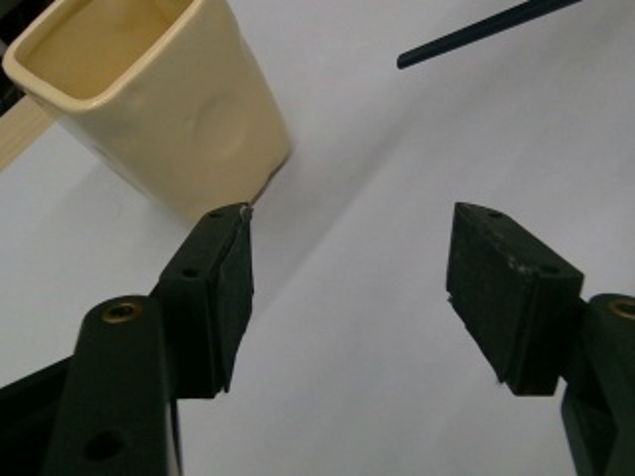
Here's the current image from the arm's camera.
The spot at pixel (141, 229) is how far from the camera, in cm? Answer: 27.5 cm.
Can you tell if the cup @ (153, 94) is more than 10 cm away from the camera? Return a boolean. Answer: True
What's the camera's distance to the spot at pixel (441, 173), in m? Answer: 0.236 m.
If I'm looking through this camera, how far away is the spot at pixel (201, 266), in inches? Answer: 3.2 in.
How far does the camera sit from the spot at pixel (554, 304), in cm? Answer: 7.4 cm.
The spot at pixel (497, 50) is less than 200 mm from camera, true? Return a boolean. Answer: False
